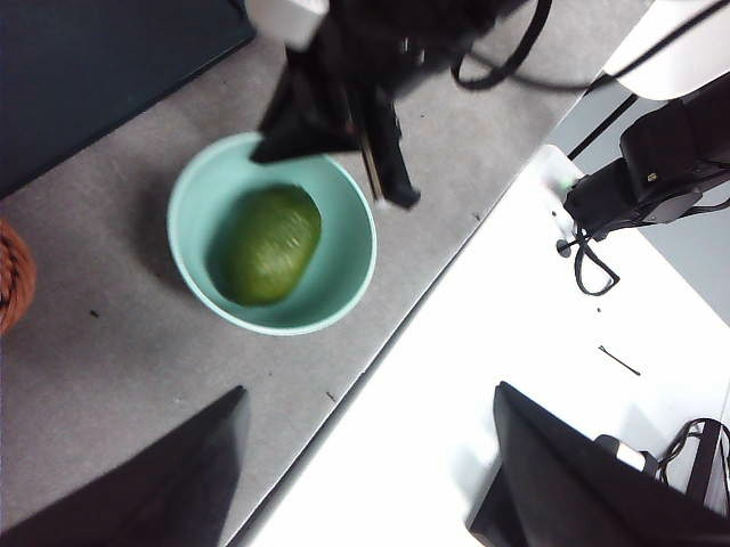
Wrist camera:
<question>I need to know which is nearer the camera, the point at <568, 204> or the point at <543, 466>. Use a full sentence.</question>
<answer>Looking at the point at <568, 204> and the point at <543, 466>, the camera sits closer to the point at <543, 466>.</answer>
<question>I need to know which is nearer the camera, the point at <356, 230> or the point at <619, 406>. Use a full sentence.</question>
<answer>Looking at the point at <356, 230> and the point at <619, 406>, the camera sits closer to the point at <356, 230>.</answer>
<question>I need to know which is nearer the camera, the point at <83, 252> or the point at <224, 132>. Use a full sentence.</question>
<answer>Looking at the point at <83, 252> and the point at <224, 132>, the camera sits closer to the point at <83, 252>.</answer>
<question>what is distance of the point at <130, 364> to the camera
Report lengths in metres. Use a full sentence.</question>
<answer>The camera sees the point at <130, 364> at a depth of 0.314 m.</answer>
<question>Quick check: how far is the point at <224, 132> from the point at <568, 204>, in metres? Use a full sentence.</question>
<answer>The vector from the point at <224, 132> to the point at <568, 204> has a length of 0.342 m.</answer>
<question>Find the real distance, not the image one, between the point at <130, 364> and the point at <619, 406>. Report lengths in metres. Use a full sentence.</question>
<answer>Between the point at <130, 364> and the point at <619, 406>, the distance is 0.414 m.</answer>
